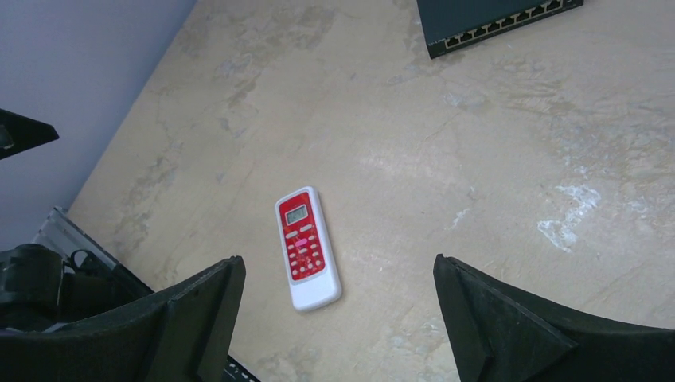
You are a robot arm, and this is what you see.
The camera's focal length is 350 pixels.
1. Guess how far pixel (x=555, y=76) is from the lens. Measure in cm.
33.7 centimeters
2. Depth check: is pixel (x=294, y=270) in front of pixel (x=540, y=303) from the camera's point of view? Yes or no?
no
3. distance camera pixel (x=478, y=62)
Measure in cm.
38.0 centimeters
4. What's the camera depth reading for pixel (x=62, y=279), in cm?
42.0 centimeters
